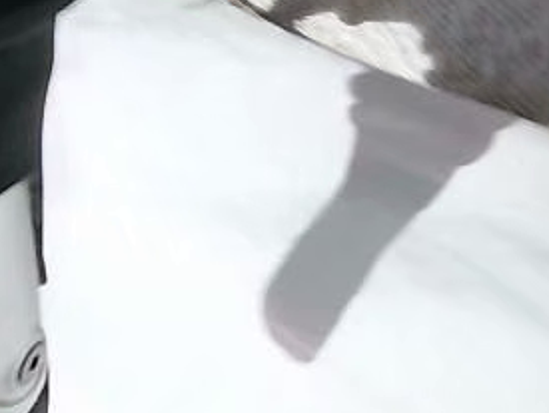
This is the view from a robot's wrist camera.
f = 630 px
Depth comparison of the point at (16, 86) and the point at (460, 42): the farther is the point at (460, 42).
Between the point at (332, 10) and the point at (48, 10), the more distant from the lens is the point at (332, 10).
Out of the point at (302, 26) and the point at (18, 106), closest to the camera is the point at (18, 106).
The point at (48, 10) lies at a distance from the point at (332, 10) of about 8.0 in.
